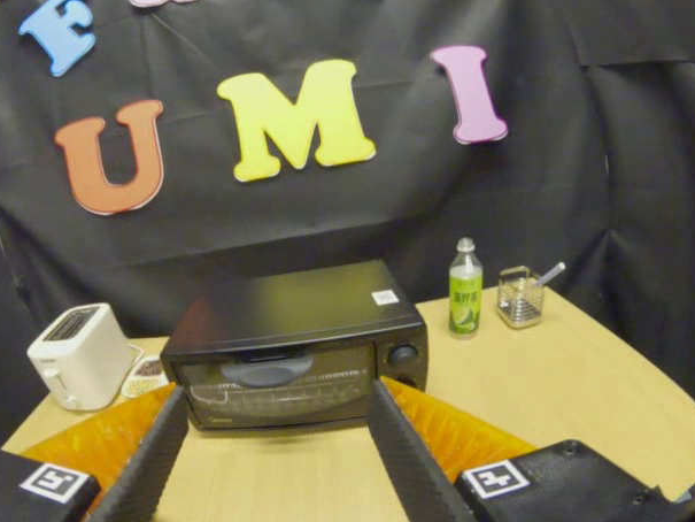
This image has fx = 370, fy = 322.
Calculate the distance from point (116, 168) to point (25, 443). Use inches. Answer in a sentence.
Taking depth into account, point (116, 168) and point (25, 443) are 30.1 in apart.

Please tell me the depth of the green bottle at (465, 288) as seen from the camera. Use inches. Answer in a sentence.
The z-distance from the camera to the green bottle at (465, 288) is 25.5 in.

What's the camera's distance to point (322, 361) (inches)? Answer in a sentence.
The range from the camera to point (322, 361) is 17.6 in.

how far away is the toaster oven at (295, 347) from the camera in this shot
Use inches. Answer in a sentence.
Looking through the camera, the toaster oven at (295, 347) is about 17.1 in away.

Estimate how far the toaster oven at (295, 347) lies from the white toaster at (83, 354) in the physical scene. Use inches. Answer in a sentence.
The direct distance between the white toaster at (83, 354) and the toaster oven at (295, 347) works out to 15.3 in.

